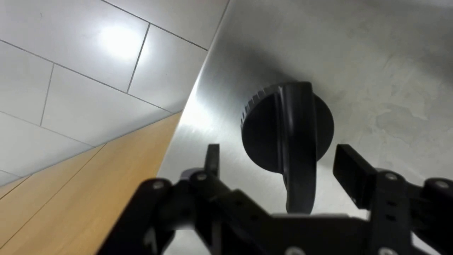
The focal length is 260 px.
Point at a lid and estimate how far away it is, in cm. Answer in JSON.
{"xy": [298, 141], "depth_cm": 14.9}
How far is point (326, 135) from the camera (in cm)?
17.8
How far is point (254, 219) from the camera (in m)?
0.085
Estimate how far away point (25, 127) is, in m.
1.197
